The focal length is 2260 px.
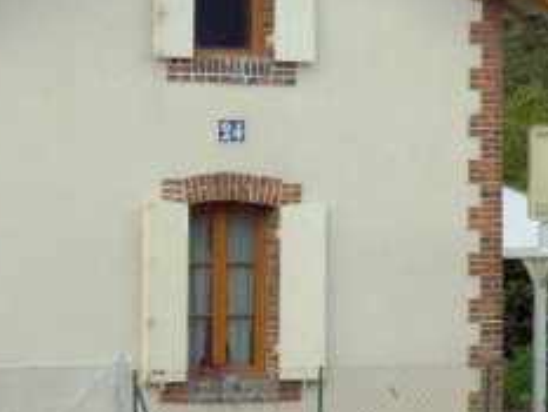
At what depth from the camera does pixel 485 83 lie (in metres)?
20.8

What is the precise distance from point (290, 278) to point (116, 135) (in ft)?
6.52

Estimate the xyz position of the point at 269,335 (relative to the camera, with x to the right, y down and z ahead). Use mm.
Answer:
(-41, 1131, 19752)

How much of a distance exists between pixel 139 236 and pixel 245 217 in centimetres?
118

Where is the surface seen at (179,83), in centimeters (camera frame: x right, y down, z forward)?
(-81, -105, 1942)

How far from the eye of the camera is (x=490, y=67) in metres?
20.8

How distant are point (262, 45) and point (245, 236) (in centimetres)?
169

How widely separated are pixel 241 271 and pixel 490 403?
2514 mm

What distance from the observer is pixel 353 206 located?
66.3 ft

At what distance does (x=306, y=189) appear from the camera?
19.9 metres

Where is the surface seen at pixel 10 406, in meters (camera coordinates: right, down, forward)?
(-2.06, 1.56, 17.69)

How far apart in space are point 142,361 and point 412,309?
2.75 metres

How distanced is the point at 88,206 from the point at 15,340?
4.24ft

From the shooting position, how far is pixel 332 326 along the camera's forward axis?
20.0 m

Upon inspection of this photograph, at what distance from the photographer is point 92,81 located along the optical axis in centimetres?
1909

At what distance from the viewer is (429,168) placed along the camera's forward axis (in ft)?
67.4

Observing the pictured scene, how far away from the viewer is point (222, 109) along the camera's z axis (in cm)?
1961

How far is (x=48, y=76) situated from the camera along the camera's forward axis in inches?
743
